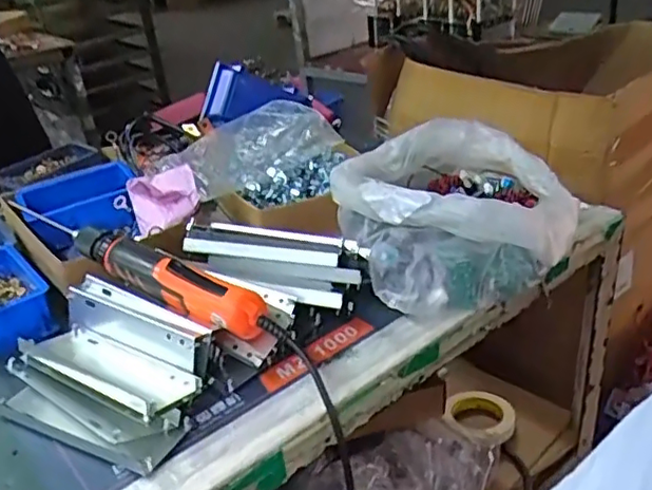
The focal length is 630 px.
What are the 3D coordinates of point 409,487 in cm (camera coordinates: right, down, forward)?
(10.9, 31.6, 81.9)

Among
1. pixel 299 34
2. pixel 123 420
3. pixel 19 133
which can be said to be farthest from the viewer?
pixel 299 34

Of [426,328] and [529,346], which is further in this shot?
[529,346]

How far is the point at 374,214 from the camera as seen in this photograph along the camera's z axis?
67.7cm

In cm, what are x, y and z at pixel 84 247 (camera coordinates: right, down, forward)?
(-25.1, 0.3, 65.3)

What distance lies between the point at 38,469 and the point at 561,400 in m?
1.082

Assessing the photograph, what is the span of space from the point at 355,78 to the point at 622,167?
1602 mm

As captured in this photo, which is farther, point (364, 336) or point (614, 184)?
point (614, 184)

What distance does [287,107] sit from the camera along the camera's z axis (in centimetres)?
91.1

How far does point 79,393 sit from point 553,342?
0.902m

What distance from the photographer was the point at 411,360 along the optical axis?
59.2cm

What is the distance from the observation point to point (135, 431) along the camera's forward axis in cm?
50.3

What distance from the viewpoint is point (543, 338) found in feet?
3.820

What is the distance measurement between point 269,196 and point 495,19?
1.933 m

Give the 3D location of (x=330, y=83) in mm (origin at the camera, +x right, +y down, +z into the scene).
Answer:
(20, -682, 2658)

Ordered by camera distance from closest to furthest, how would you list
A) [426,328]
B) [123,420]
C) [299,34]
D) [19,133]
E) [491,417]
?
[123,420] → [426,328] → [491,417] → [19,133] → [299,34]

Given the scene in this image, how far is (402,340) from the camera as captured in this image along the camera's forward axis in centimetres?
61.5

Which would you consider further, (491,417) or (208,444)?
(491,417)

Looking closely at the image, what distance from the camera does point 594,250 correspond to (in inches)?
30.21

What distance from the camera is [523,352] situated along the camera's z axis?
1205 millimetres

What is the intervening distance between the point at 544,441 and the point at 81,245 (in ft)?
2.406

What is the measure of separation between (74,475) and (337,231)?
383 mm

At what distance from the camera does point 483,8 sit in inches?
92.94
